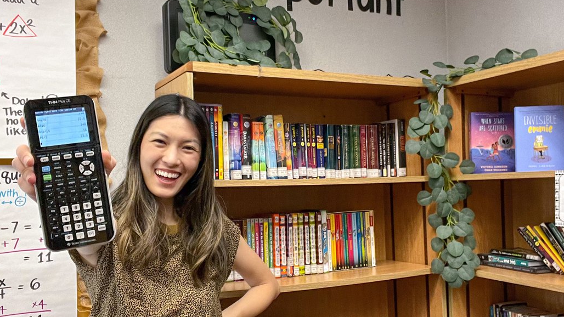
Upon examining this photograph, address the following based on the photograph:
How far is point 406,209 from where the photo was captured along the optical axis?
88.6 inches

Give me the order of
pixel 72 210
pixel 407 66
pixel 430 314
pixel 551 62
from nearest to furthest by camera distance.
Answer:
pixel 72 210 → pixel 551 62 → pixel 430 314 → pixel 407 66

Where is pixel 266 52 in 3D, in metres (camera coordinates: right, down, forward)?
(-0.06, -0.37, 2.01)

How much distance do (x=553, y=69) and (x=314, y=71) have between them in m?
0.77

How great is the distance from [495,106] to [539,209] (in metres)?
0.43

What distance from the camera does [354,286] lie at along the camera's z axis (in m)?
2.29

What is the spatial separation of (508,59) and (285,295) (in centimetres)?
116

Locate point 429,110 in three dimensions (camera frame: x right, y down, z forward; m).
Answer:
(0.53, -0.17, 2.02)

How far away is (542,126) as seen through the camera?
1870mm

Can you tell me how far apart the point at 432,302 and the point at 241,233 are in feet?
2.61

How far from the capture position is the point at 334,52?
2326 millimetres

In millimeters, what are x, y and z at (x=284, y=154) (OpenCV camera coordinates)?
(9, -14, 1946)

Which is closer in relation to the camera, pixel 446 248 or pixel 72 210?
pixel 72 210

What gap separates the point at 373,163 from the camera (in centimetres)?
212

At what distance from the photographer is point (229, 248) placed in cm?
144

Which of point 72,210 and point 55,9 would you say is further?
point 55,9

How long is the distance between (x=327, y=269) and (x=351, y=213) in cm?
23

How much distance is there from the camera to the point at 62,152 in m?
1.13

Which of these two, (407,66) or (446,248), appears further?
(407,66)

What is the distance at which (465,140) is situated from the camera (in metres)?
2.08

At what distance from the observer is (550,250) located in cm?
189

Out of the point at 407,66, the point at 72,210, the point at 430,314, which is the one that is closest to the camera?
the point at 72,210

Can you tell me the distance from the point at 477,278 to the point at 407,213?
1.17 ft
